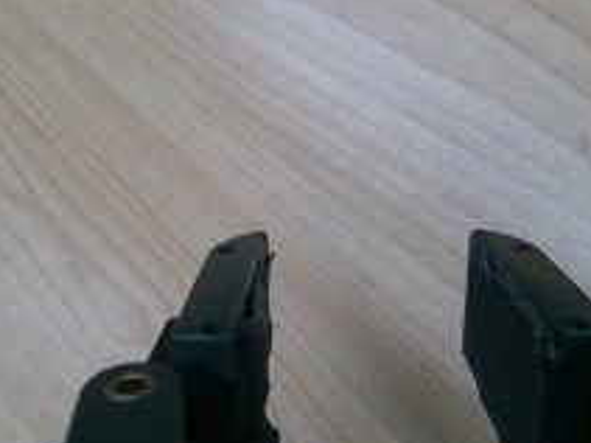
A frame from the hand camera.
**Question:** Now determine: the surface at column 553, row 203 or the surface at column 4, row 79, which is farther from the camera?
**Answer:** surface at column 4, row 79

**Question:** What's the as-the-crow-flies distance from the surface at column 242, row 178 to the surface at column 323, row 1? I need it in mm.
**Answer:** 58

**Question:** Depth to the surface at column 77, row 183, please. I need it in mm.
**Answer:** 169

**Question:** which is deeper the surface at column 323, row 1 or the surface at column 516, row 402
**Answer:** surface at column 323, row 1

**Question:** How far off is the surface at column 508, row 85 from whoever took this picture? I need it in mm.
**Answer:** 154

**Question:** Give me the range from the camera to the surface at column 242, row 178. I need it in mm.
**Answer:** 159

**Question:** In the actual world, the surface at column 516, row 402 is how far from the surface at column 77, row 183? I need it in mm.
**Answer:** 132

